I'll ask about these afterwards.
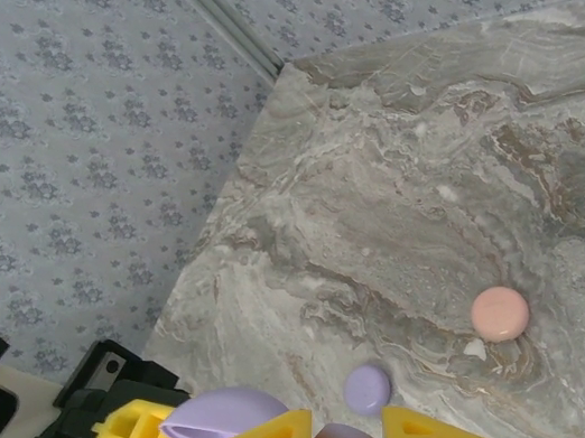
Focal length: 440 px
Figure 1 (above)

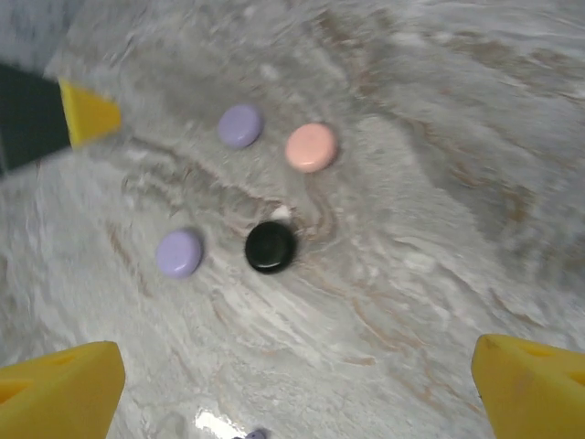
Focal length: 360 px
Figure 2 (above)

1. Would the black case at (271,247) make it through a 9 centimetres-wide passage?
yes
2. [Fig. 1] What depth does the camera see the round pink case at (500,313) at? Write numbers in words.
thirty-eight centimetres
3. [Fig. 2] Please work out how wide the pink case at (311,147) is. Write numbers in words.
five centimetres
